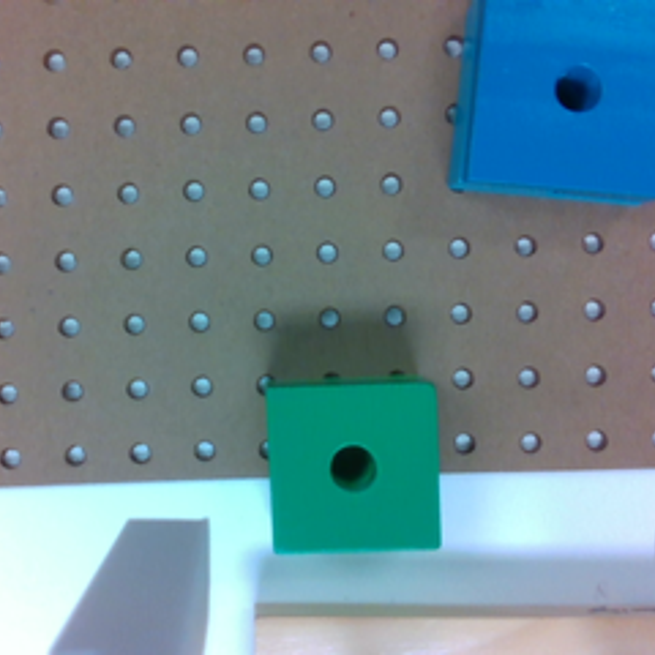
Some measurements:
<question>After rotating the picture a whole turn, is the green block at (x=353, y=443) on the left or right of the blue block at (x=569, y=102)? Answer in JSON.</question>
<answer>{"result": "left"}</answer>
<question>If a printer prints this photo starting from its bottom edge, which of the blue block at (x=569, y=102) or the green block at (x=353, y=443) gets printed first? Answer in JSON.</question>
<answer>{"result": "the green block"}</answer>
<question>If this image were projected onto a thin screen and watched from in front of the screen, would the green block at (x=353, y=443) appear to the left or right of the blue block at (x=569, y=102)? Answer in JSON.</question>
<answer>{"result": "left"}</answer>
